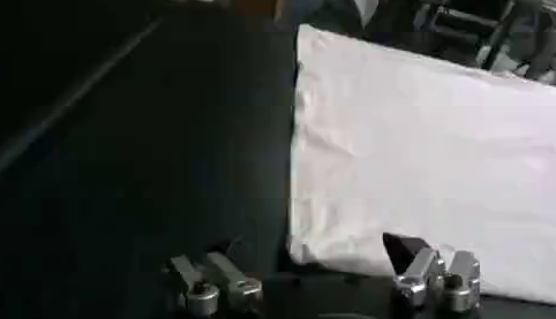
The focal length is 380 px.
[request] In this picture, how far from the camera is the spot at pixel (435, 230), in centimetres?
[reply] Depth: 31.2cm.
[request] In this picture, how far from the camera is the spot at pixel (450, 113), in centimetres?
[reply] I'd say 50.2cm.
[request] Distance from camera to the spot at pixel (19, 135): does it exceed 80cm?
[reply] no
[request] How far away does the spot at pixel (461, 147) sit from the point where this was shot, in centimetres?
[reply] 43.2cm or so.
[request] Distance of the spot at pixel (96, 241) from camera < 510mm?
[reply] yes
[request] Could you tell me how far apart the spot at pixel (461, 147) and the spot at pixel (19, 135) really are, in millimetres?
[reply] About 444mm.
